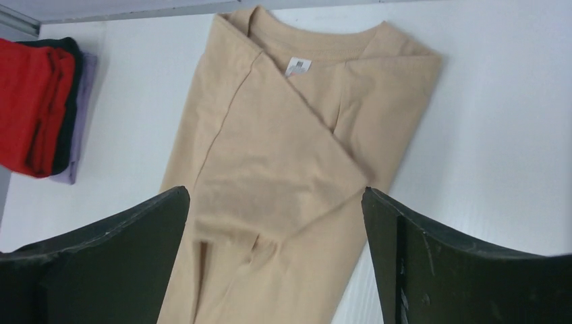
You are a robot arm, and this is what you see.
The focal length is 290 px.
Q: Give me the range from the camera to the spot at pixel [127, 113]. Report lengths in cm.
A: around 44.3 centimetres
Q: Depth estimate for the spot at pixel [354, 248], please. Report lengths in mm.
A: around 272 millimetres
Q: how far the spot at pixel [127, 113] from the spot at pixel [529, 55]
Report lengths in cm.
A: around 48.4 centimetres
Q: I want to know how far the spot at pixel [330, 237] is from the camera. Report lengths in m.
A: around 0.283 metres
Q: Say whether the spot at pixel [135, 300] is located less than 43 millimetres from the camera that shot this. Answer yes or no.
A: no
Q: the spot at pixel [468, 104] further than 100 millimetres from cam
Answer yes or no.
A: yes
